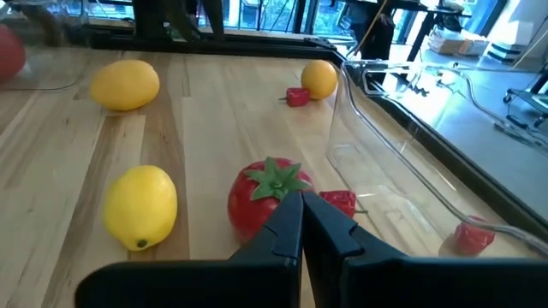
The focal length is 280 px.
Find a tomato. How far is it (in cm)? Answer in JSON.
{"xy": [272, 176], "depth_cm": 20.4}
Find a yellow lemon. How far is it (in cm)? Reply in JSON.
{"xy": [124, 88], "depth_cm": 31.9}
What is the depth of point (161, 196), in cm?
20.2
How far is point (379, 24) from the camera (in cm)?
265.3
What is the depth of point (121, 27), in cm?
51.7
